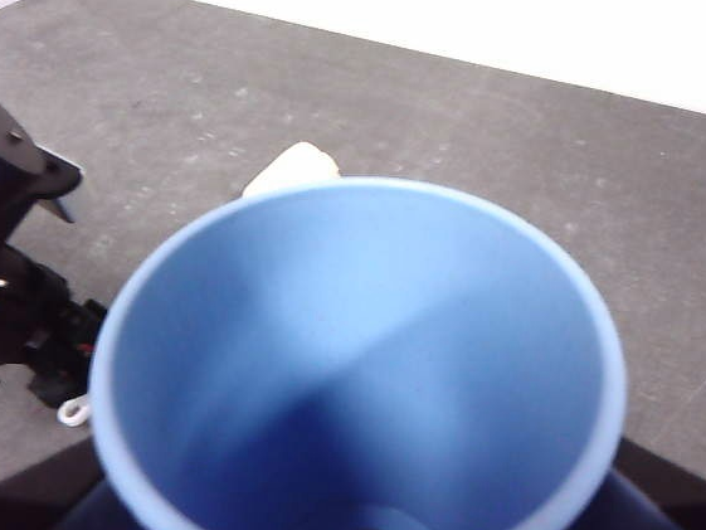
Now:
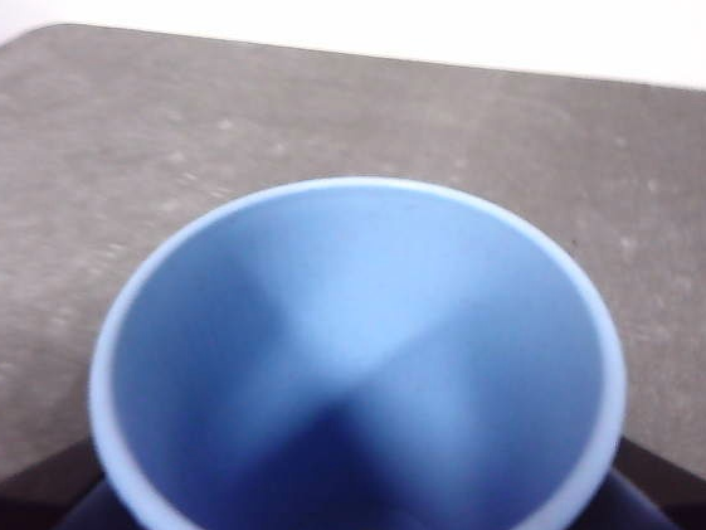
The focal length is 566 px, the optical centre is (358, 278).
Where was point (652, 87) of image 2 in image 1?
[615, 97]
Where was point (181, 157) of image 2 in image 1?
[202, 117]
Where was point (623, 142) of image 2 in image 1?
[582, 143]
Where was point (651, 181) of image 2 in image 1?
[599, 178]
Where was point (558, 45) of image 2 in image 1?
[539, 52]
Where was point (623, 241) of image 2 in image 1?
[567, 225]
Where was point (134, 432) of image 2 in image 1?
on the gripper
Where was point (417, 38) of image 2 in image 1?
[418, 31]
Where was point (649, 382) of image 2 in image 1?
hidden
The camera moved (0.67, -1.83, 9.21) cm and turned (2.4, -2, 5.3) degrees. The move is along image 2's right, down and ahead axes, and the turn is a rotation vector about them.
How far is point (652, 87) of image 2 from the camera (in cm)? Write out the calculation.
In image 1: (615, 97)
Lens distortion: small
Corrected for the turn = (615, 97) rotated by (-2.4, 2, -5.3) degrees = (619, 96)
Parallax in x = 619 − 652 = -33 px
Pixels from centre = 619 − 358 = 261 px
Depth = (focal length × move right − pixels from centre × move ahead) / parallax = (566 × 0.67 − 261 × 9.21) / (-33) = (379.22 − 2403.81) / (-33) = -2024.59 / (-33) = 61.4 cm
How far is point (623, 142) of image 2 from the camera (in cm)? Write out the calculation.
In image 1: (582, 143)
Lens distortion: small
Corrected for the turn = (582, 143) rotated by (-2.4, 2, -5.3) degrees = (590, 145)
Parallax in x = 590 − 623 = -33 px
Pixels from centre = 590 − 358 = 232 px
Depth = (focal length × move right − pixels from centre × move ahead) / parallax = (566 × 0.67 − 232 × 9.21) / (-33) = (379.22 − 2136.72) / (-33) = -1757.5 / (-33) = 53.3 cm
